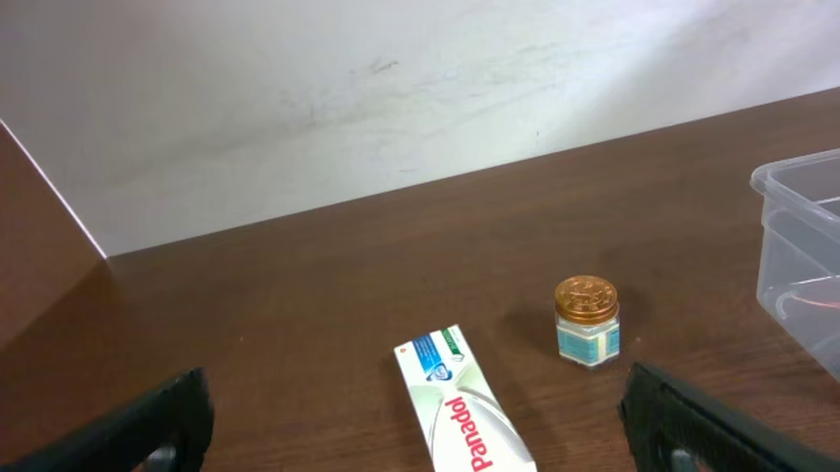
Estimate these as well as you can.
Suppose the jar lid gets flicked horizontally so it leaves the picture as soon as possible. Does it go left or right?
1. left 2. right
2
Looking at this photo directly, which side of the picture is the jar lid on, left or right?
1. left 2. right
2
